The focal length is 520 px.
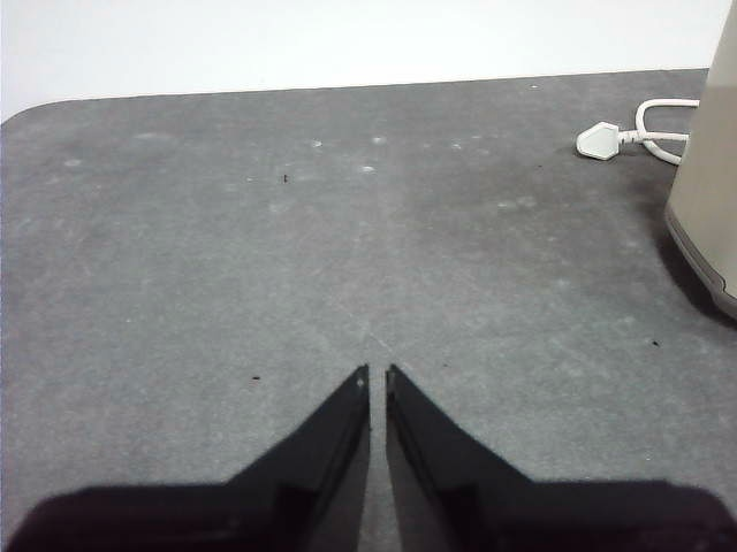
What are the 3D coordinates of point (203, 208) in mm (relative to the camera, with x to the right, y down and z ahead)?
(-143, -56, 432)

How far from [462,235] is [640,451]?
19.7cm

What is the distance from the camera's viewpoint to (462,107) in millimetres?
621

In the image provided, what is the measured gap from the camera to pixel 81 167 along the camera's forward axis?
0.51 meters

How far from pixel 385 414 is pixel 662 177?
0.35 metres

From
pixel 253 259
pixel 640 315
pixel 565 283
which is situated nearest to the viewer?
pixel 640 315

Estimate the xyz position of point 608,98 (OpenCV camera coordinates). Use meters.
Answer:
(0.277, -0.215, 0.631)

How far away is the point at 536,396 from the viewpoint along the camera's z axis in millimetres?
264

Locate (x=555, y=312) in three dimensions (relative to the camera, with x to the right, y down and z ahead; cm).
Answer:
(10.8, 2.1, 31.6)

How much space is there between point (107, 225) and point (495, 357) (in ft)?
1.03

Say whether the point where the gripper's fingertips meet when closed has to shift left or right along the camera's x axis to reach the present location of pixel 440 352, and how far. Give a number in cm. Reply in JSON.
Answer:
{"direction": "right", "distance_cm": 3.5}

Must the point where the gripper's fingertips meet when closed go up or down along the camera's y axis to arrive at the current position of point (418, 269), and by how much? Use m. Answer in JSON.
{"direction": "up", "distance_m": 0.032}

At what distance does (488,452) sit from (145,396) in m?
0.23

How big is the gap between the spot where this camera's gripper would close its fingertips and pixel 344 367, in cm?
15.3

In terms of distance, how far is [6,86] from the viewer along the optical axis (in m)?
0.67

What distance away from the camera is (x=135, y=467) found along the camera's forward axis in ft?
0.77

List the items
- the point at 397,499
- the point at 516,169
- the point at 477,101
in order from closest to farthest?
the point at 397,499, the point at 516,169, the point at 477,101

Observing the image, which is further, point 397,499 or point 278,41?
point 278,41

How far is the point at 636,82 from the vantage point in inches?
26.70

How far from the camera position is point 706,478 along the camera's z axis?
226 millimetres

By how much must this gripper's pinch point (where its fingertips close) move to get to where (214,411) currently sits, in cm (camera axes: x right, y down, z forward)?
(-8.1, 4.0, 12.8)

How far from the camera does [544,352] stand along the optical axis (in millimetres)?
289

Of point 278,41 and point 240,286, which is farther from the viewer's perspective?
point 278,41

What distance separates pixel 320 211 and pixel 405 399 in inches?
13.02

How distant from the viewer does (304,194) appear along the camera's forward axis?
449 mm

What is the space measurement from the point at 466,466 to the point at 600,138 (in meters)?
0.48
